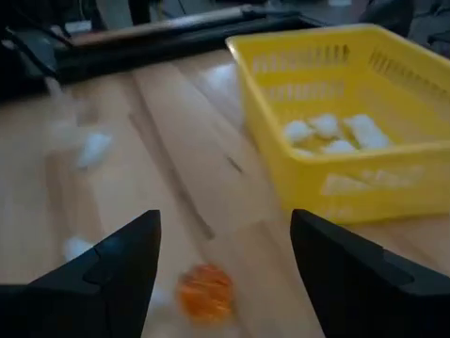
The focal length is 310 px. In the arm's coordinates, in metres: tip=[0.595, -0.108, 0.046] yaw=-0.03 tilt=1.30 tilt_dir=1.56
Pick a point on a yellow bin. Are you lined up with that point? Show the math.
Yellow bin: at (346, 71)
Spot straight below the gripper: (227, 273)
Offset right in the image ≈ 0.107 m
Offset up in the image ≈ 0.160 m
Image right, in the arm's axes = (cos(yaw), sin(yaw)) = (cos(-0.03), sin(-0.03)) = (1.000, -0.030)
Image up, in the arm's axes = (-sin(yaw), cos(yaw)) = (0.030, 1.000)
Move = offset right × image right + offset up × image up = 0.107 × (1.000, -0.030) + 0.160 × (0.030, 1.000) = (0.112, 0.157) m
Target = tip + move = (0.595, -0.108) + (0.112, 0.157) = (0.707, 0.049) m
Distance to move = √(0.112² + 0.157²) = 0.193 m
Lined up (within 0.02 m)? 0.193 ≥ 0.02, so no
